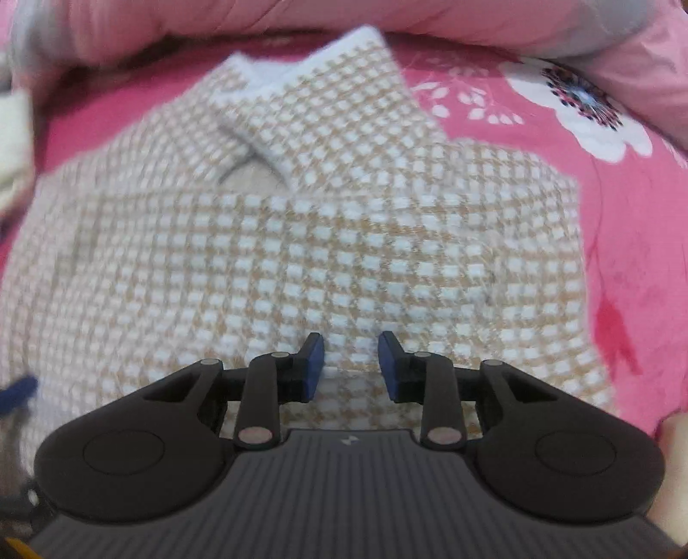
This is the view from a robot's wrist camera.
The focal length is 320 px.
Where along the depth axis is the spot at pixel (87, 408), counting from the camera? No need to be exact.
The z-distance from the camera to the spot at pixel (87, 408) is 0.12 m.
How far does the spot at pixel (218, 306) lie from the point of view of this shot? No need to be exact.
The depth of the spot at pixel (218, 306) is 0.15 m.
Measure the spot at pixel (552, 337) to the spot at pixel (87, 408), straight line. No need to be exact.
The 3D distance between the spot at pixel (552, 337) and the spot at pixel (87, 408) comes to 0.25 m.
